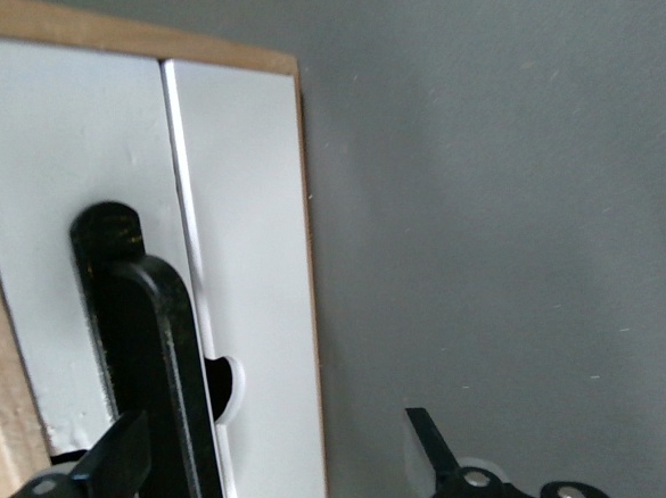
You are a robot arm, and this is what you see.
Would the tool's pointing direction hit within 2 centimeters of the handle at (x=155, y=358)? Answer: No
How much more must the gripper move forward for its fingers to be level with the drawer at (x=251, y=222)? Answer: About 8.2 centimeters
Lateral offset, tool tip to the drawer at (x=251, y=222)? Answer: 1.9 centimeters to the left
